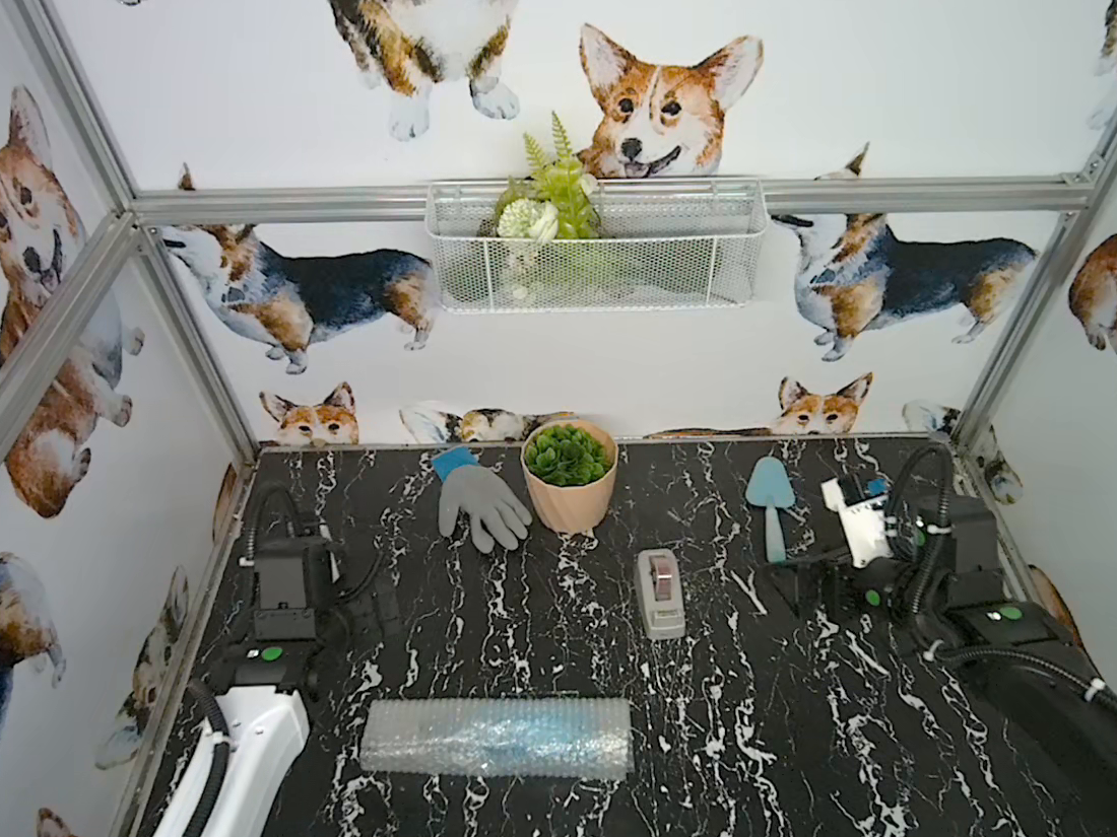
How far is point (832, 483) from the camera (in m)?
0.754
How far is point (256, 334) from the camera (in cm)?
111.4
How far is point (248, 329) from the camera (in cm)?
110.5
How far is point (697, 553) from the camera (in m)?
1.106
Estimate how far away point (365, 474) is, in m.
1.208
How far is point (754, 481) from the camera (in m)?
1.176
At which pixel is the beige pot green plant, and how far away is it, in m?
(570, 471), 1.049 m
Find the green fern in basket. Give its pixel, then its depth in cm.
(553, 199), 83.6 cm
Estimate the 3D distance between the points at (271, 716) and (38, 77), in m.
0.747
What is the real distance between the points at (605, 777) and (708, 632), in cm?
24.8
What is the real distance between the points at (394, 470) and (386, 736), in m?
0.488
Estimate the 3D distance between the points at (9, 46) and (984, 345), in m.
1.268
